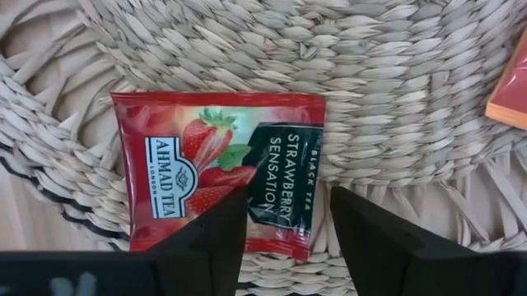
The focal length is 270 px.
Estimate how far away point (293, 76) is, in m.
0.09
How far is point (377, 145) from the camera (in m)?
0.10
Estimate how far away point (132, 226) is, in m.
0.10
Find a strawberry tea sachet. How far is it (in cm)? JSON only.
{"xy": [211, 143], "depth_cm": 9.2}
